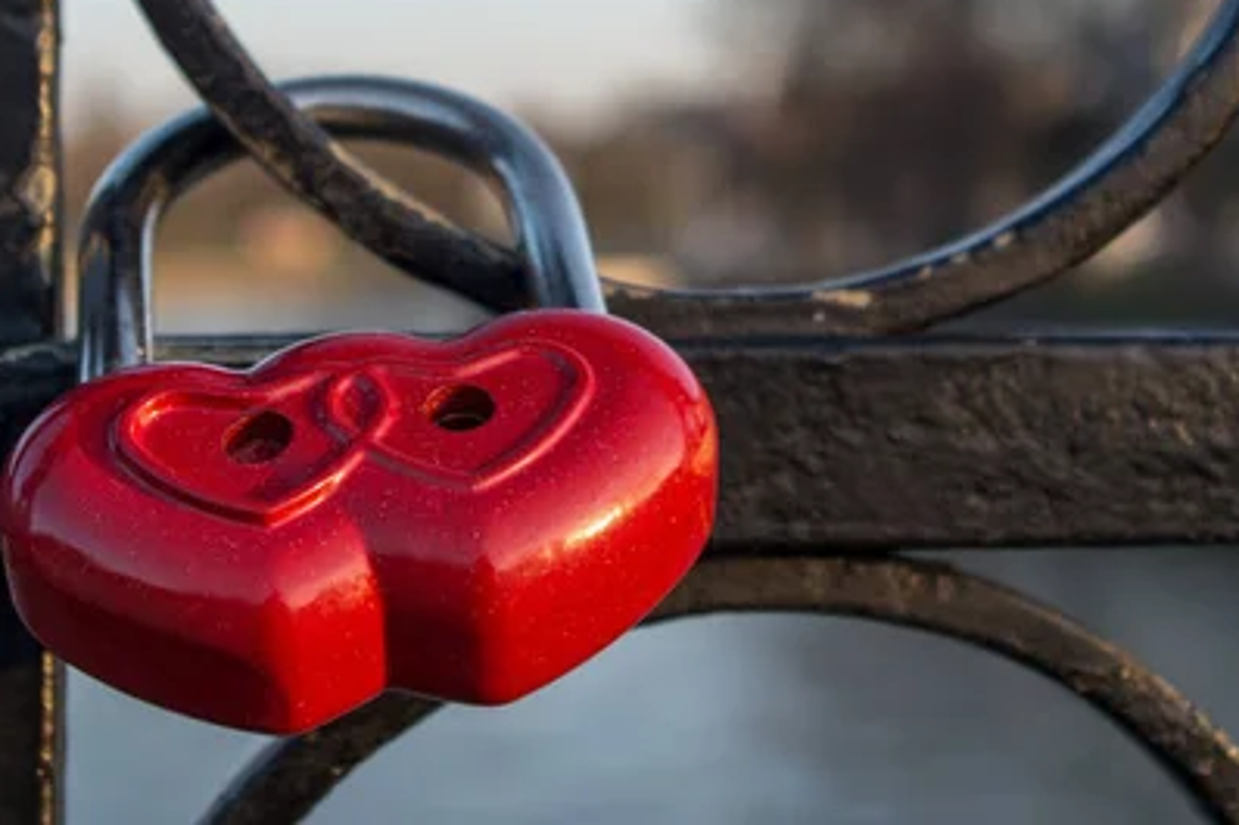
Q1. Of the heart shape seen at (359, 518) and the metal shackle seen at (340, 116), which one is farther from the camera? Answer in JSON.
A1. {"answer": "metal shackle"}

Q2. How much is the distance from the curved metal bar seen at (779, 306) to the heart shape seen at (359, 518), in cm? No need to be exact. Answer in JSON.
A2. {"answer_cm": 8}

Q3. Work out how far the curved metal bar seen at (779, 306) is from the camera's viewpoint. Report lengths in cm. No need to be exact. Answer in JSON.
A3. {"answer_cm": 35}

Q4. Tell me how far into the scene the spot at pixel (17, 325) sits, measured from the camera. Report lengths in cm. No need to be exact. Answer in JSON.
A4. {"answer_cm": 34}

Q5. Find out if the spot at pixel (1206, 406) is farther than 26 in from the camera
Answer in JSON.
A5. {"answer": false}

